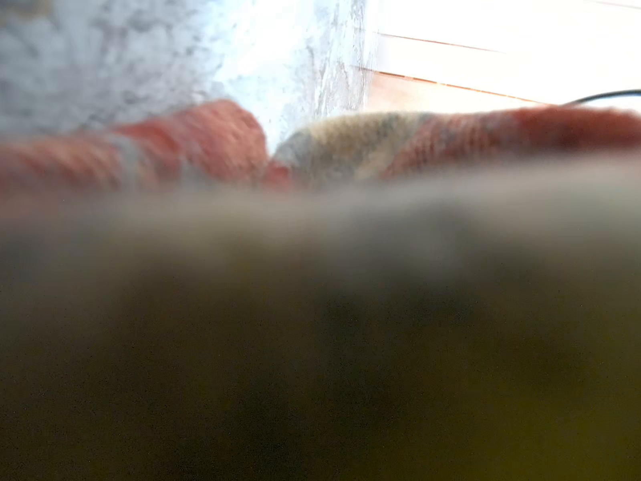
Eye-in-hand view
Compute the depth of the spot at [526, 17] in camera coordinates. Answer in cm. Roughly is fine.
39 cm
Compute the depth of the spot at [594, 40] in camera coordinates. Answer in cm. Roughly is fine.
38 cm
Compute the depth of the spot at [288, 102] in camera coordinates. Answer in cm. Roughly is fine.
12 cm
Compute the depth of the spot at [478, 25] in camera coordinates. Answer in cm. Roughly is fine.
40 cm
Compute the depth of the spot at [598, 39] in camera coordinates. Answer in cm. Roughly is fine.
38 cm
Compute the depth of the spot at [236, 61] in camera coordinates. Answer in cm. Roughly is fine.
7 cm
